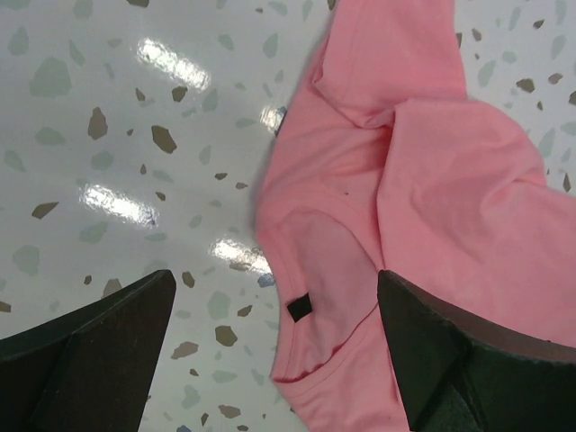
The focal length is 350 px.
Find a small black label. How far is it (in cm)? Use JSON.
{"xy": [300, 307], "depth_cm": 28.9}
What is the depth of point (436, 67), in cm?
27.4
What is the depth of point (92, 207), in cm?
24.3
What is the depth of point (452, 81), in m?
0.280
